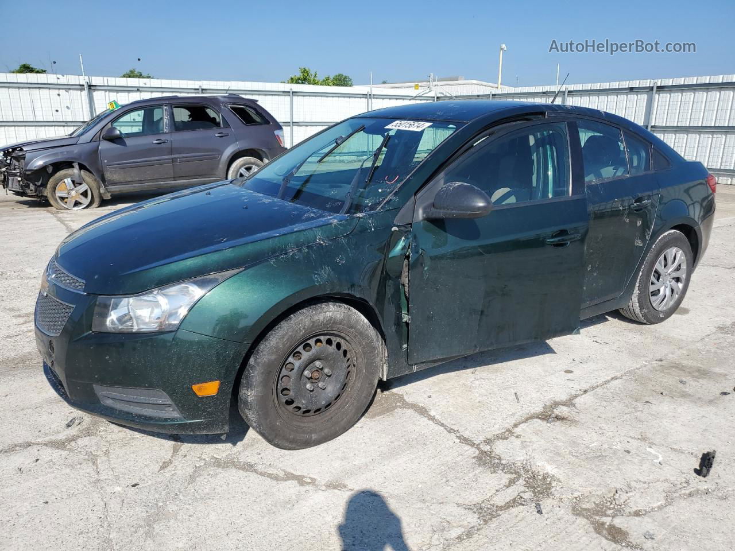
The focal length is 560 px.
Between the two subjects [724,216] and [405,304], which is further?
[724,216]

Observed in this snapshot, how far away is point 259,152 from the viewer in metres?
10.3

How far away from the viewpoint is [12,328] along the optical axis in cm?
445

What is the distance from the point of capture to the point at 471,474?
2.72 m

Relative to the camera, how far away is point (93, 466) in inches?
108

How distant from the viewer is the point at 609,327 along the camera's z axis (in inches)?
184

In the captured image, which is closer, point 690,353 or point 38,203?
point 690,353

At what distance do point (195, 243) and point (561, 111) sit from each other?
8.15 ft

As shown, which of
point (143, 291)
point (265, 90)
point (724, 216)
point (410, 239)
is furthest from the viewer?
point (265, 90)

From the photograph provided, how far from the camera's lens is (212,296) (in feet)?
8.04

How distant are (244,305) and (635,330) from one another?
3474mm

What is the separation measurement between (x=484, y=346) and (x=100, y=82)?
14.5 meters

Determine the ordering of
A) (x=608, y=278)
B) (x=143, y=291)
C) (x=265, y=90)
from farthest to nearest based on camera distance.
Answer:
1. (x=265, y=90)
2. (x=608, y=278)
3. (x=143, y=291)

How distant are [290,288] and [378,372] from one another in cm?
75

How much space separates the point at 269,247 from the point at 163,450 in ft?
3.98

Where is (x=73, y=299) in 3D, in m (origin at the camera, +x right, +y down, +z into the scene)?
(-1.36, 0.11, 2.60)

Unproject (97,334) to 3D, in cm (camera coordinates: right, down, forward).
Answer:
(-119, 26, 248)

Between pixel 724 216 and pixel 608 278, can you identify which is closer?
pixel 608 278

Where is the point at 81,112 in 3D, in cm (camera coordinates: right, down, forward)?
(-732, -418, 1443)

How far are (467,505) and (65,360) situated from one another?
1.93 metres

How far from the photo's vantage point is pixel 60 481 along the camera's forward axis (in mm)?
2625

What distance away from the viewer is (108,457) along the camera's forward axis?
281 centimetres

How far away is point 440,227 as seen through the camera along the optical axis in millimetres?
3002
